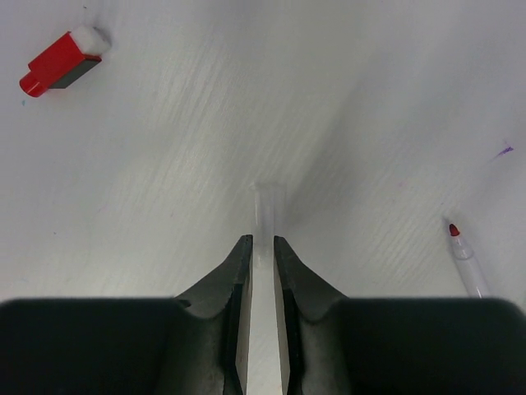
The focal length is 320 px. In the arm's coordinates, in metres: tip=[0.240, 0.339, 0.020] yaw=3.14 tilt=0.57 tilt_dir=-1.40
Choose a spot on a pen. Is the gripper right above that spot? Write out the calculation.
Pen: at (468, 267)
Spot straight below the gripper: (264, 234)
Gap right in the image ~ 0.097 m
Gap up in the image ~ -0.012 m
Image right, in the arm's axes = (cos(yaw), sin(yaw)) = (cos(3.14), sin(3.14)) = (-1.000, 0.002)
Image up, in the arm's axes = (-sin(yaw), cos(yaw)) = (-0.002, -1.000)
Move = gap right * image right + gap up * image up = 0.097 * (-1.000, 0.002) + (-0.012) * (-0.002, -1.000) = (-0.097, 0.012) m
Goal = tip + move = (0.240, 0.339) + (-0.097, 0.012) = (0.143, 0.351) m
Distance to move = sqrt((-0.097)**2 + 0.012**2) = 0.098 m
Lined up (within 0.02 m)? 0.098 >= 0.02, so no
